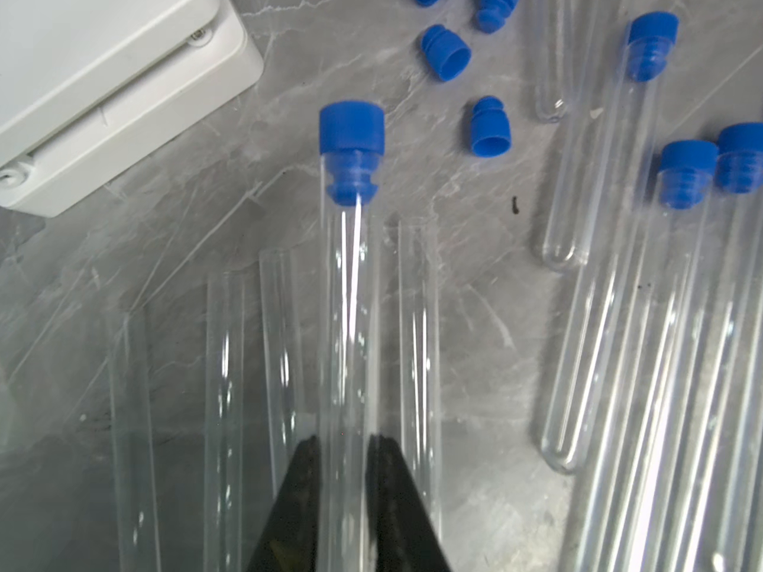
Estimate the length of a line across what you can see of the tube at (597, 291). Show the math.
True size ≈ 16.2 cm
Endpoints: (559, 470), (659, 12)
Size in the image = √((659 − 559)² + (470 − 12)²) = 469 px
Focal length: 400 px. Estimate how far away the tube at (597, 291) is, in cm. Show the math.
Depth = focal length × true size ÷ size in the image = 400 × 16.2 ÷ 469 = 13.8 cm
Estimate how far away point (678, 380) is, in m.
0.138
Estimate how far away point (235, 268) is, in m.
0.181
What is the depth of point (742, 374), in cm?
13.4
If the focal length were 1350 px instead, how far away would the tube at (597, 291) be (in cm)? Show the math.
Depth = focal length × true size ÷ size in the image = 1350 × 16.2 ÷ 469 = 46.6 cm
